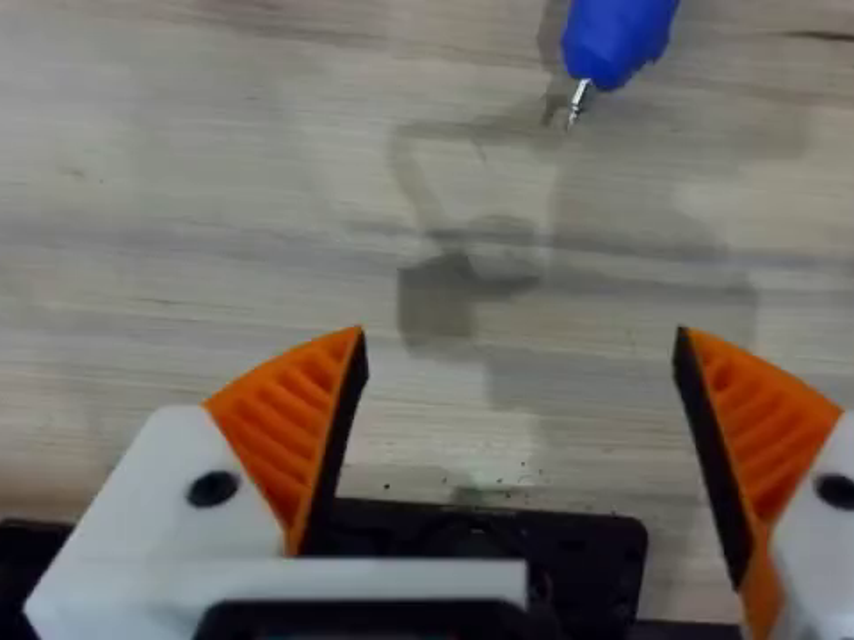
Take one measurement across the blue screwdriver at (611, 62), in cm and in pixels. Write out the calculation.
Physical span ≈ 4.3 cm
Edges: (563, 62), (655, 62)
Span in pixels = 655 − 563 = 92 px
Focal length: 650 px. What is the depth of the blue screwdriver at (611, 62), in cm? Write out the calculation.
Depth = focal length × physical span / span in pixels = 650 × 4.3 / 92 = 30.4 cm
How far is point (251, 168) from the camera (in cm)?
33.1
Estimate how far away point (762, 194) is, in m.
0.352
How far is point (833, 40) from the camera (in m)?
0.334
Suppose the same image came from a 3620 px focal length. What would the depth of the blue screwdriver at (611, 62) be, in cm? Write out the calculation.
Depth = focal length × physical span / span in pixels = 3620 × 4.3 / 92 = 169.2 cm
